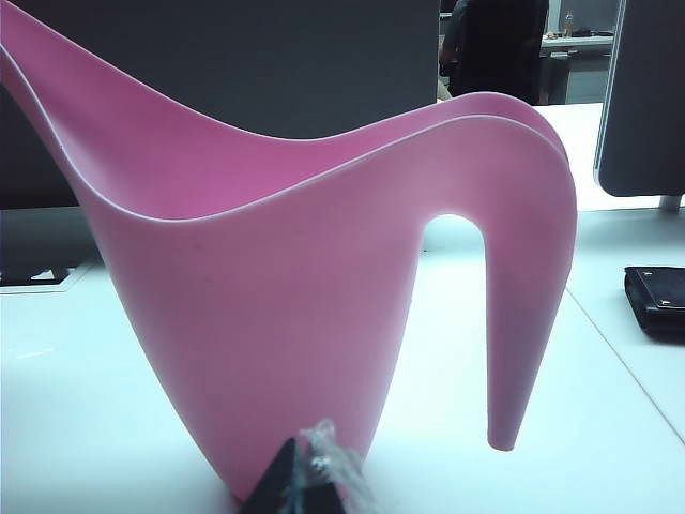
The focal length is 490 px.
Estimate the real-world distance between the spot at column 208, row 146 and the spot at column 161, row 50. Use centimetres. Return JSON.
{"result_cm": 34.6}

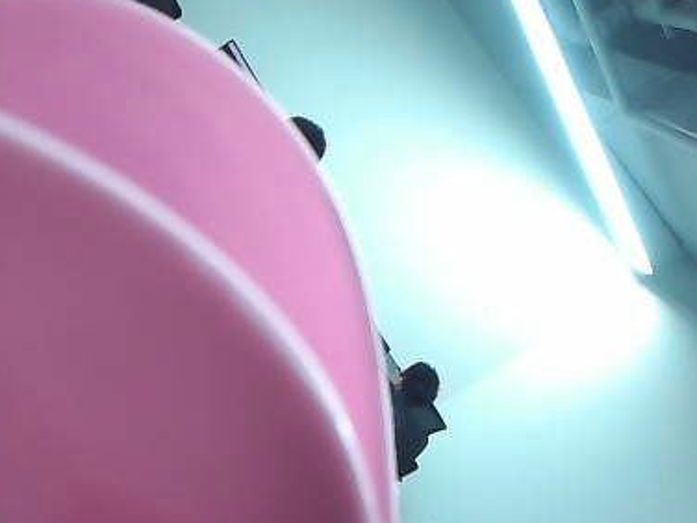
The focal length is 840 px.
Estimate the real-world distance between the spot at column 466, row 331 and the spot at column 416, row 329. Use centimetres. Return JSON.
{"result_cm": 25.6}

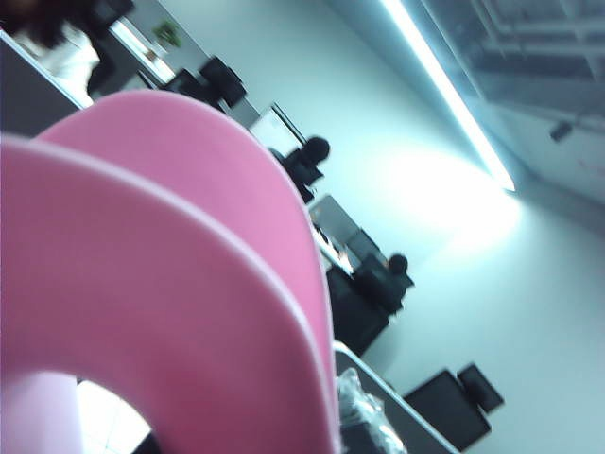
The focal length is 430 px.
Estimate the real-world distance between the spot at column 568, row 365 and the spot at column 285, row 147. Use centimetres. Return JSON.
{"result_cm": 262.2}

